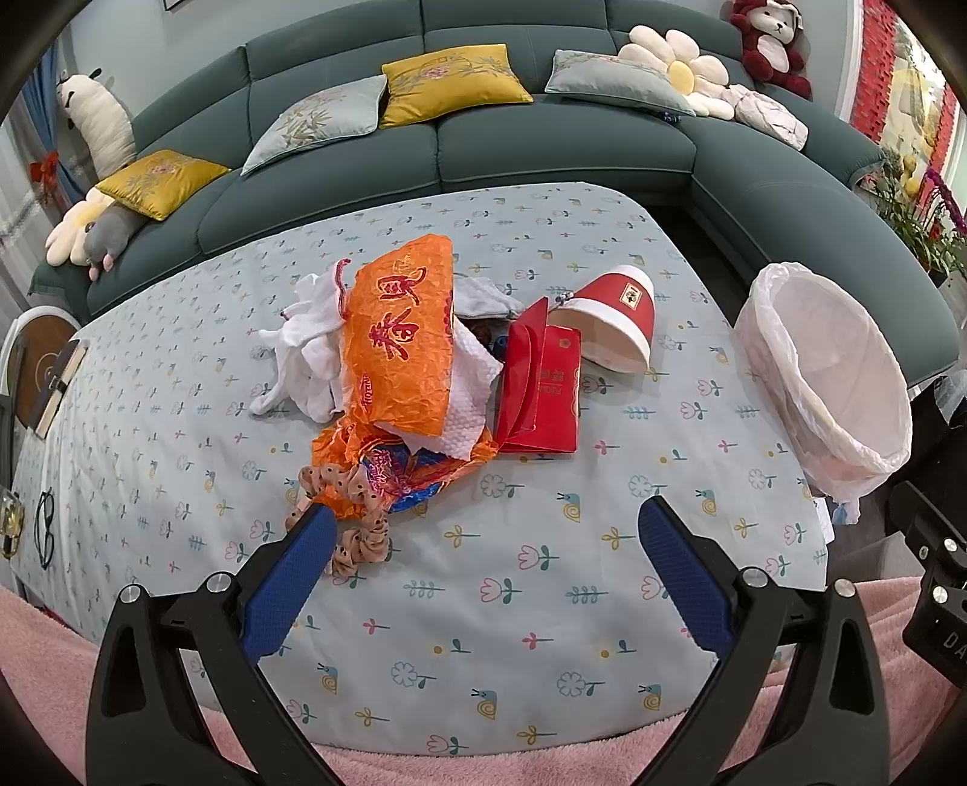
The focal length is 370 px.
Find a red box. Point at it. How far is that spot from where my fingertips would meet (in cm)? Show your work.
Where the fingertips would meet: pixel (484, 490), depth ≈ 13.1 cm
Red box: pixel (538, 345), depth ≈ 21.7 cm
Forward = object depth − fingertip depth = 21.7 − 13.1 = 8.6 cm
Right of the fingertips ≈ 3.2 cm
Down from the fingertips ≈ -6.3 cm
Total distance = √(forward² + right² + down²) = √(8.6² + 3.2² + (-6.3)²) = 11.1 cm
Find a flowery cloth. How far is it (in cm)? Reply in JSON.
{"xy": [518, 620], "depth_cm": 18.5}
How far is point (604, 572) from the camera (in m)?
0.196
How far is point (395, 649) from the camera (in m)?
0.178
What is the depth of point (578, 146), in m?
0.733
